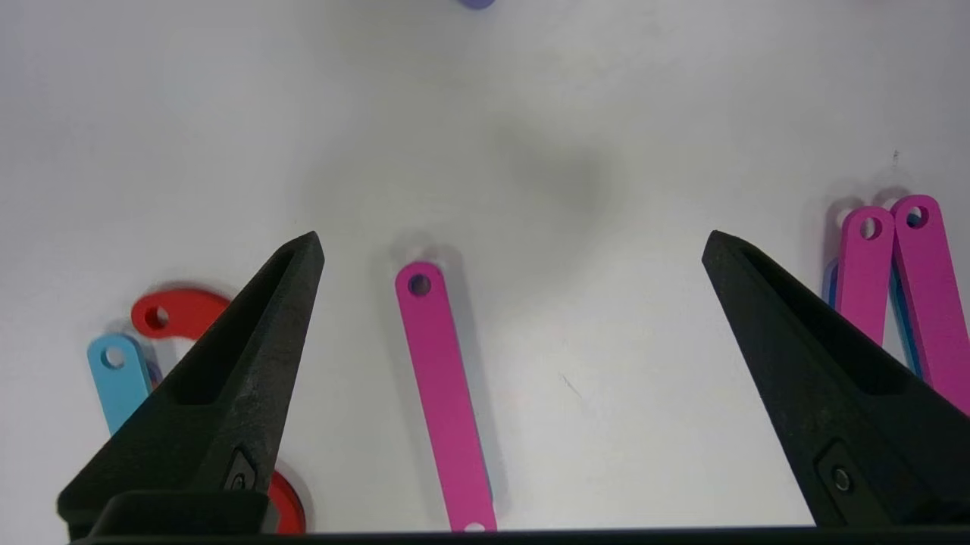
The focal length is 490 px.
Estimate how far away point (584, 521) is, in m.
0.228
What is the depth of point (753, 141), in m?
0.206
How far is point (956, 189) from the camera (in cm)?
21.1
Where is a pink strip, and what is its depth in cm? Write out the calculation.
Location: (426, 309)
Endpoints: (422, 403), (468, 393)
Size in the image = √((468 - 422)² + (403 - 393)²) = 47 px
Actual size ≈ 2.0 cm
Distance from the camera = focal length × actual size / size in the image = 490 × 2.0 / 47 = 20.9 cm
